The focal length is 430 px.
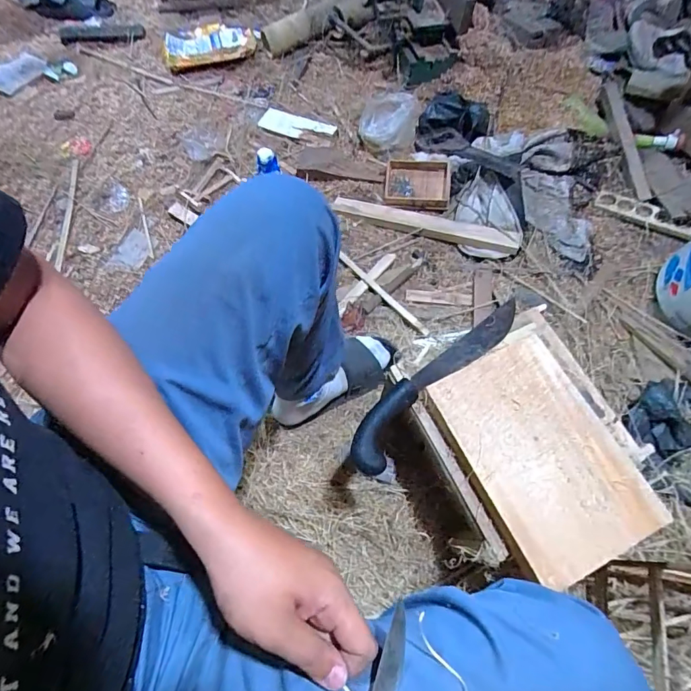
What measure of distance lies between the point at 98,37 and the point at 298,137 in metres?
0.74

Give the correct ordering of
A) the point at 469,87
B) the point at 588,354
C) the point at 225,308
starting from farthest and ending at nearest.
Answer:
the point at 469,87 > the point at 588,354 > the point at 225,308

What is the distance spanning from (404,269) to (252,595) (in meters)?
0.86

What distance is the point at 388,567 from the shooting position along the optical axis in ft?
2.40

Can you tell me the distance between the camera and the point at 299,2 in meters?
1.38

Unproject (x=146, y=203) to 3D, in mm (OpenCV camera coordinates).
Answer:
(-493, -351, 1068)

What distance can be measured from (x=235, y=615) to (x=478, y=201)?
102.7 cm

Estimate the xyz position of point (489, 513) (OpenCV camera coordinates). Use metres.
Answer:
(0.187, 0.218, 0.561)

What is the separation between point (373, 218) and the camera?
1073 millimetres

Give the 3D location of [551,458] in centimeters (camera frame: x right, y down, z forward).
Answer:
(27.1, 14.8, 56.6)

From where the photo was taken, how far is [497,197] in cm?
104.0

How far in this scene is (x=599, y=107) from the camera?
124.3cm

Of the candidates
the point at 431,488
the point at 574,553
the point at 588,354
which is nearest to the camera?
the point at 574,553

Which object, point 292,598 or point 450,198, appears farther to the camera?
point 450,198

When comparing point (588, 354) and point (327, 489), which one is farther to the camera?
point (588, 354)

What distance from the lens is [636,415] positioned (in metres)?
0.85

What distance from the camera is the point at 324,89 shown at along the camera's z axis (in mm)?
1251

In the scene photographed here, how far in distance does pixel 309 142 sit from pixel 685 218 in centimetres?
97.5

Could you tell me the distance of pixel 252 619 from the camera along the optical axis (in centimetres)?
27.0

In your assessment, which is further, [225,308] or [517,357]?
[517,357]

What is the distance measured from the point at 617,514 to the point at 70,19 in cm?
187.3

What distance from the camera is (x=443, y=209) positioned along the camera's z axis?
42.20 inches

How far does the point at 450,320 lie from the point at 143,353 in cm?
72.2
